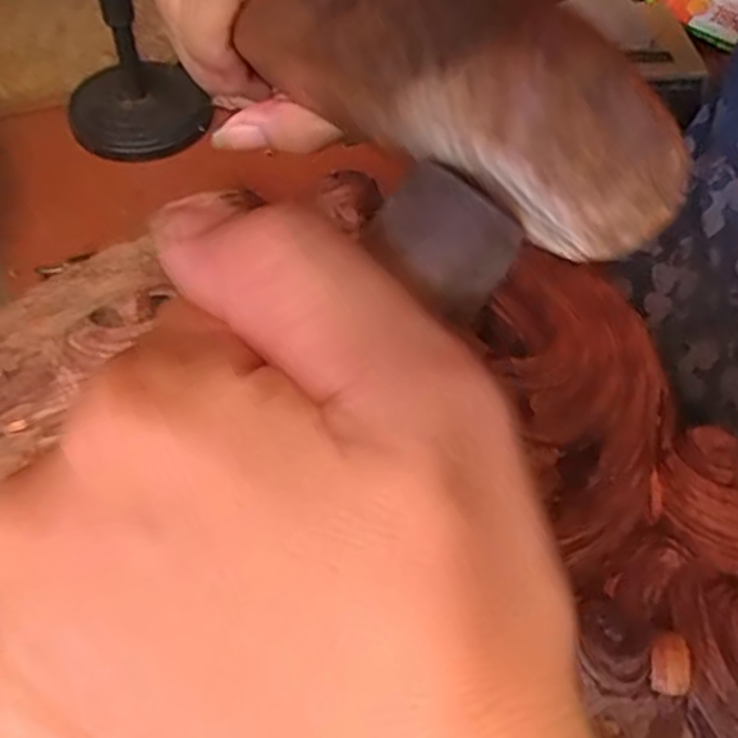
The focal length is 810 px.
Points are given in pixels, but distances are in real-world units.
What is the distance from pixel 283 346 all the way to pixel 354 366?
11 mm

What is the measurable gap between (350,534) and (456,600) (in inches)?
0.61

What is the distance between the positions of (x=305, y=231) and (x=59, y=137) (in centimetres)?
60.8

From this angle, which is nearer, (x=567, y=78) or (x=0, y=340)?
(x=567, y=78)

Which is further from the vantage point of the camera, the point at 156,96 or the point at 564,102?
the point at 156,96

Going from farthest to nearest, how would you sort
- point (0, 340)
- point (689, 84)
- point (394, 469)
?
1. point (689, 84)
2. point (0, 340)
3. point (394, 469)

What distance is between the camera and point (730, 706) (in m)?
0.216

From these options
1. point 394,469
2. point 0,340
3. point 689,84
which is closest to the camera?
point 394,469

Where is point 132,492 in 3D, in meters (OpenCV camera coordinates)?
(-0.029, 0.015, 0.104)

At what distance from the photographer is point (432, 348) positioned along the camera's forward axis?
10.9 cm

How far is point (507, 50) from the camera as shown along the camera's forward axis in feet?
0.340

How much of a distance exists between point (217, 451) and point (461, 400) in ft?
0.104

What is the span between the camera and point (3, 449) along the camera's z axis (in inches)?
8.84

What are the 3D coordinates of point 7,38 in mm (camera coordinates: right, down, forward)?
(-312, -288, 700)

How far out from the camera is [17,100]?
2.155ft

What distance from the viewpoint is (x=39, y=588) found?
10.9cm

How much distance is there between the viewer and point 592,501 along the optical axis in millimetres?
235

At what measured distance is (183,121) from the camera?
0.645m

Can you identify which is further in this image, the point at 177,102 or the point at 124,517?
the point at 177,102

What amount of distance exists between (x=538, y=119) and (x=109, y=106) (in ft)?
1.982

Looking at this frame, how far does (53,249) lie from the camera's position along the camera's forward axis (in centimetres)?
57.9

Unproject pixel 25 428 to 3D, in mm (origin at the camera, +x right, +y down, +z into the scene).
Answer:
(-92, 15, 225)
